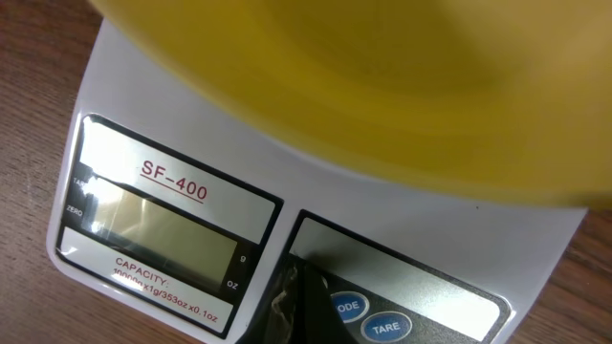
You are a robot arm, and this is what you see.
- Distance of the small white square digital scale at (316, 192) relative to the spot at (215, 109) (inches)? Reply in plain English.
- Close to 1.5 inches.
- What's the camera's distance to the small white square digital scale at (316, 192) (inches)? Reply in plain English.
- 3.6 inches or so.
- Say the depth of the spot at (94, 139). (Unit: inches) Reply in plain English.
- The spot at (94, 139) sits about 3.9 inches away.
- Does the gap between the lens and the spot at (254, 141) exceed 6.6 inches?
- no
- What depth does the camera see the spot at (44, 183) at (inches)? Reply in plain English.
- That's 4.9 inches.
